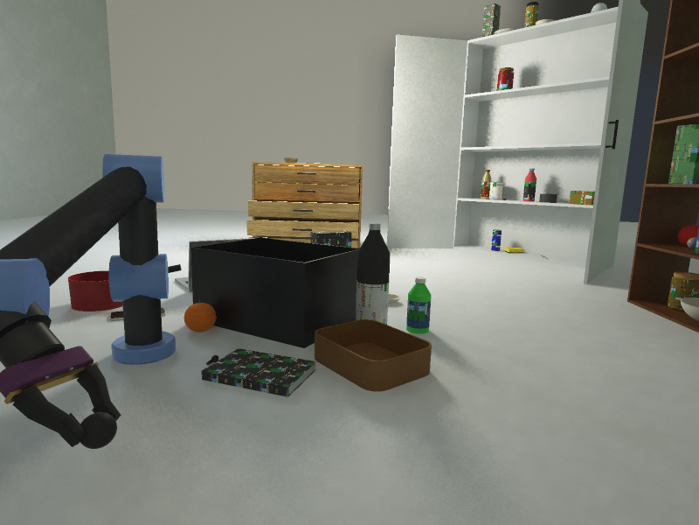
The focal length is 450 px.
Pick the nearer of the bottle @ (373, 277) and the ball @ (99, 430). ball
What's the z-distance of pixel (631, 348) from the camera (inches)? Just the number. 47.0
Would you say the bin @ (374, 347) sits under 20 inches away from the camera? No
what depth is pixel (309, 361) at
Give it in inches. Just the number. 39.2
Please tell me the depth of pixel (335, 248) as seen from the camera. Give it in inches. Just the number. 54.7
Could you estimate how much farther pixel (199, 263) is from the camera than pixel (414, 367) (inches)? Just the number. 12.5
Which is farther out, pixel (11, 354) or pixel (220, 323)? pixel (220, 323)
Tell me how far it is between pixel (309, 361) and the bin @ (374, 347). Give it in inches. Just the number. 8.2
